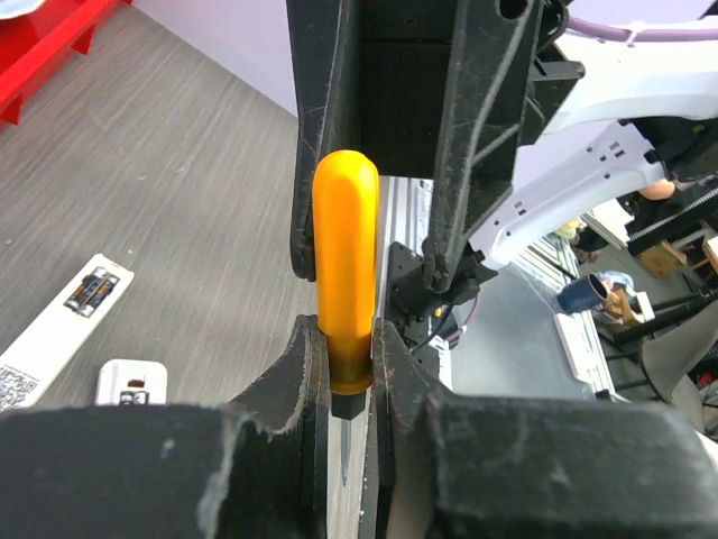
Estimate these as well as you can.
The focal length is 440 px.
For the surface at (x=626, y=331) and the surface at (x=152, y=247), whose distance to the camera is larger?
The surface at (x=626, y=331).
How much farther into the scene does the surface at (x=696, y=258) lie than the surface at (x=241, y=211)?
Roughly 161.2in.
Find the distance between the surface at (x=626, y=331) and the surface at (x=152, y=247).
Roughly 123.6in.
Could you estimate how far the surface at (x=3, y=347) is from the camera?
Roughly 12.5in.
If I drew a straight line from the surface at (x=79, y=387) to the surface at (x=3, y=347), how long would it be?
Roughly 2.3in.
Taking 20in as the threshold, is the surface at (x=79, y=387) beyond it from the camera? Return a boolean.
False
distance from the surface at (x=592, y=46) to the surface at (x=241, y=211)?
Roughly 15.3in.
